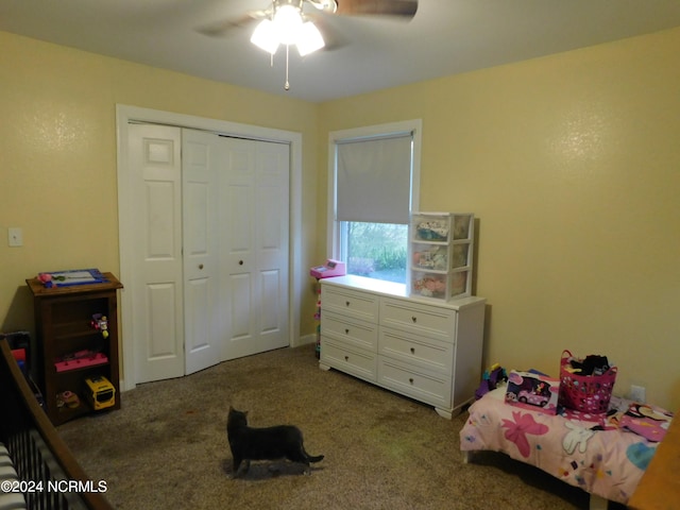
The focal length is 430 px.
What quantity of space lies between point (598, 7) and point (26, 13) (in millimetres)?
2989

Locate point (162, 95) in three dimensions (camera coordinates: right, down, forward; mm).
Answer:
(-1365, -1226, 3279)

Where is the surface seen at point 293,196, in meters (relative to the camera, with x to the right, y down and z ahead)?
(-0.45, -0.58, 4.19)

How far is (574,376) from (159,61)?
3.37 meters

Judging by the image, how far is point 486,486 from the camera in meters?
2.23

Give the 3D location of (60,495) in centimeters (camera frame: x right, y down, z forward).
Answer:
(-77, 66, 117)

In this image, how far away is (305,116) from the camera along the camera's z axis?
4227 mm

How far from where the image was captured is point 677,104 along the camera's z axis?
2.34m

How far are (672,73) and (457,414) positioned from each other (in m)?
2.40

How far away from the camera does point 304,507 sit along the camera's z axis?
2043 mm

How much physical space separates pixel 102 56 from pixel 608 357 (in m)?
3.89

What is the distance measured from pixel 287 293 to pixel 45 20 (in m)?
2.78

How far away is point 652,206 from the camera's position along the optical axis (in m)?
2.44

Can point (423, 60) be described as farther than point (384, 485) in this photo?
Yes

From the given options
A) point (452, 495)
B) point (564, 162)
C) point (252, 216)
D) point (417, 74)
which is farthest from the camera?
point (252, 216)

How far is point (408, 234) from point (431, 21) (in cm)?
170

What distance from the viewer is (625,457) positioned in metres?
1.93

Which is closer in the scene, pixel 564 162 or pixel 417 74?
pixel 564 162

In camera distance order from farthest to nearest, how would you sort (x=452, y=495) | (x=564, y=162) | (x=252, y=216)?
(x=252, y=216) > (x=564, y=162) > (x=452, y=495)

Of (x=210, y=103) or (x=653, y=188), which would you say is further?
(x=210, y=103)

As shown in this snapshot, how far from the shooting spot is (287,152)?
4141 mm

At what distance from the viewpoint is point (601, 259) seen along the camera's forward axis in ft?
8.64

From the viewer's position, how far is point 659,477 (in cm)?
121
